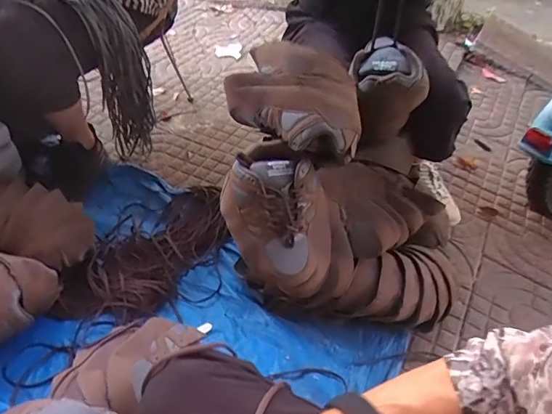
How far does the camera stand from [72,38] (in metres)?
0.966

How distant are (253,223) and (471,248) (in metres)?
0.649

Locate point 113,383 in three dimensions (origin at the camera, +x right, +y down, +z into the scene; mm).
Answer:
(-223, 243, 600)

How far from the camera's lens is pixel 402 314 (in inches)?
31.81

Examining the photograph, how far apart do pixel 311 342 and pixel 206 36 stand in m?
1.506

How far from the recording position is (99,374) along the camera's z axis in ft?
1.998

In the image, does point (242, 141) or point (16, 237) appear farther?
point (242, 141)

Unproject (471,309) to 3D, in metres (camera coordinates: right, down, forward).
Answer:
(0.419, 0.221, 0.939)

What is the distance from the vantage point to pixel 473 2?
6.363ft

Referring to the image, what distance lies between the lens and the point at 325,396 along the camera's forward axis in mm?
778

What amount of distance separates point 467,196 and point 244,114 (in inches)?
29.34

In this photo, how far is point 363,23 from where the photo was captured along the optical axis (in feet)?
3.182

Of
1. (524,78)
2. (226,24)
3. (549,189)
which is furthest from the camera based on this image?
(226,24)

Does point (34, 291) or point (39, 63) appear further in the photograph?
point (39, 63)

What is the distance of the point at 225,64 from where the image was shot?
66.64 inches

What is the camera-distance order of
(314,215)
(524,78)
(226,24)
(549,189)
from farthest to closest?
(226,24)
(524,78)
(549,189)
(314,215)

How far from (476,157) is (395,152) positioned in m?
0.607

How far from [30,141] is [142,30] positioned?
16.14 inches

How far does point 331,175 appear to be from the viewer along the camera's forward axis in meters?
0.774

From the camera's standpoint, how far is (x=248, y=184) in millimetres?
645

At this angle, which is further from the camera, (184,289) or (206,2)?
(206,2)

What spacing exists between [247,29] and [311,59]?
1.439 metres

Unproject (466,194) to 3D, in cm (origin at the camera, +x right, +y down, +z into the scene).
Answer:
(52.2, -3.5, 119.5)
